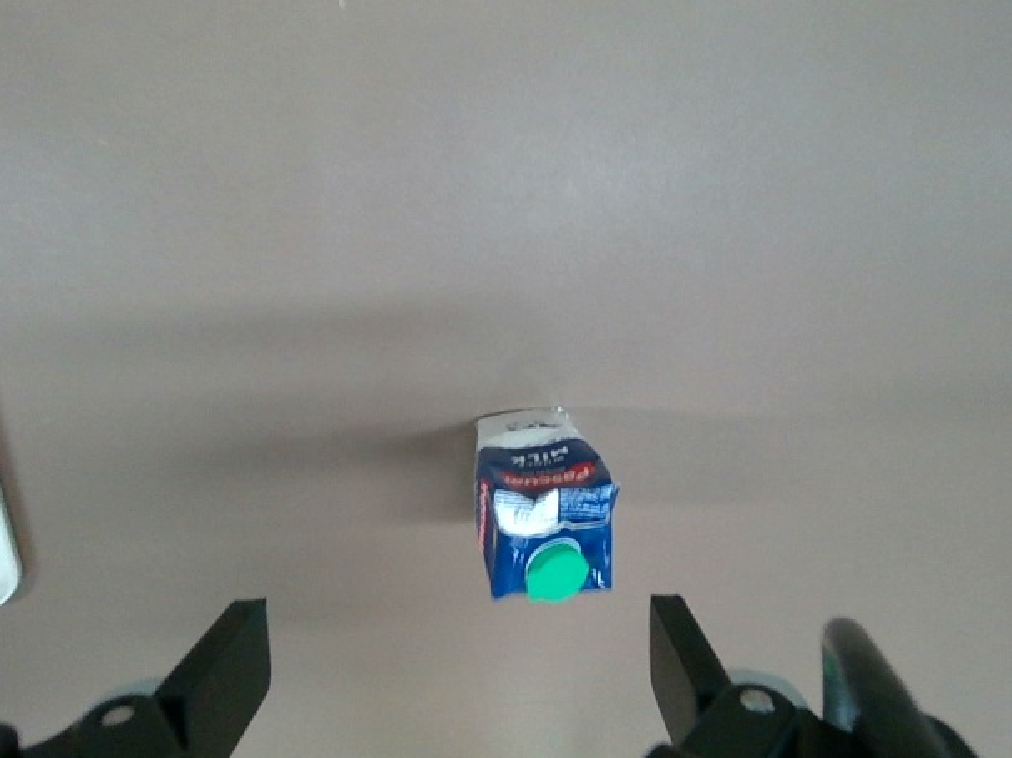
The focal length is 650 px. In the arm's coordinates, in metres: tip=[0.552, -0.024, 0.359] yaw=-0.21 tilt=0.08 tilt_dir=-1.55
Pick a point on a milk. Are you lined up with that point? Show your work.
Milk: pixel (543, 525)
Spot straight below the gripper: (475, 360)
Gap right in the picture ≈ 0.035 m
Gap up in the picture ≈ -0.051 m
Picture right, in the arm's axes = (cos(yaw), sin(yaw)) = (cos(-0.21), sin(-0.21)) = (0.978, -0.208)
Picture up, in the arm's axes = (-sin(yaw), cos(yaw)) = (0.208, 0.978)
Move = gap right · picture right + gap up · picture up = 0.035 · (0.978, -0.208) + (-0.051) · (0.208, 0.978) = (0.024, -0.057) m
Goal = tip + move = (0.552, -0.024) + (0.024, -0.057) = (0.576, -0.081) m
Length of the move = √(0.024² + (-0.057)²) = 0.062 m
Lined up (within 0.02 m)? 0.062 ≥ 0.02, so no
